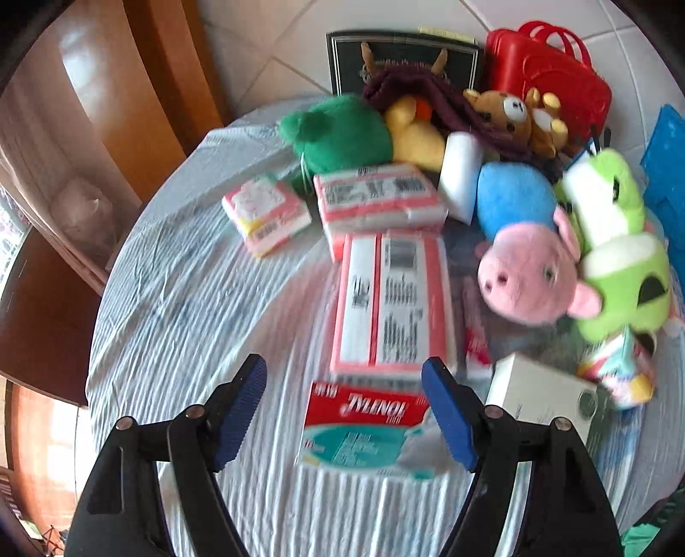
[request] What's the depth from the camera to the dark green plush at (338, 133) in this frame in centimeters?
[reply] 25.0cm.
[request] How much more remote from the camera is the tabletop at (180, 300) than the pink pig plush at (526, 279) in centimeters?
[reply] 12.5cm.
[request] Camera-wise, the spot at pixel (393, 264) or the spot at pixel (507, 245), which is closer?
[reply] The spot at pixel (507, 245).
